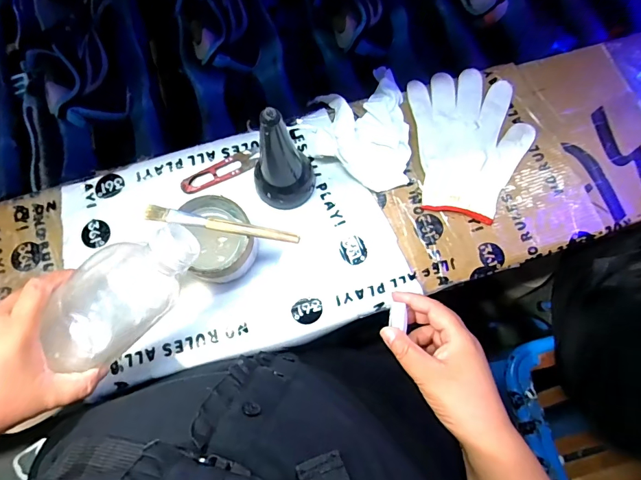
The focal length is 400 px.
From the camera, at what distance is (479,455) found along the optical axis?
310mm

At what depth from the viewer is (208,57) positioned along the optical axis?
1.739 ft

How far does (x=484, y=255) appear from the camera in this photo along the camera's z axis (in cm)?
45.5

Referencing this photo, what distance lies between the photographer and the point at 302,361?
1.359 ft

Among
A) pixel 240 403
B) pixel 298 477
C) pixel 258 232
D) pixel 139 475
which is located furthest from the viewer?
pixel 258 232

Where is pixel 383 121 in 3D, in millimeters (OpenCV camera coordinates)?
(77, -144, 486)

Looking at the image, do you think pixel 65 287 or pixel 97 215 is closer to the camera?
pixel 65 287

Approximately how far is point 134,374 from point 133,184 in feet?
0.701

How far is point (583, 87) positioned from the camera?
515 mm

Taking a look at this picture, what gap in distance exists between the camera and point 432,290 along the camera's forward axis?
1.463 feet

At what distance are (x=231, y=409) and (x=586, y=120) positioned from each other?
20.78 inches

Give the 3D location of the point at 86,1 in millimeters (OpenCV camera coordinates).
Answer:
(-331, -336, 563)

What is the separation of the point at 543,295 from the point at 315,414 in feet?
2.964

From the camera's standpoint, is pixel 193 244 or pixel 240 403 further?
pixel 193 244

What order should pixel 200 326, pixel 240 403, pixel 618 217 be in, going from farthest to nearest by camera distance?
pixel 618 217
pixel 200 326
pixel 240 403

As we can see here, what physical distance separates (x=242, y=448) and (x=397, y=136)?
14.40 inches

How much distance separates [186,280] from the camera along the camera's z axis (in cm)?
43.7

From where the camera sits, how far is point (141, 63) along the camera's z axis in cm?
55.0

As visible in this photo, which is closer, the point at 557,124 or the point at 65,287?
the point at 65,287

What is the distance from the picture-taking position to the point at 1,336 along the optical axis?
0.967ft

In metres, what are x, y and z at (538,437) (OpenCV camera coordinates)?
(0.339, 0.308, 0.621)

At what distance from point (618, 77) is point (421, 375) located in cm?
47.5

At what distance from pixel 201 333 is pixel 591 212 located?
1.519 ft
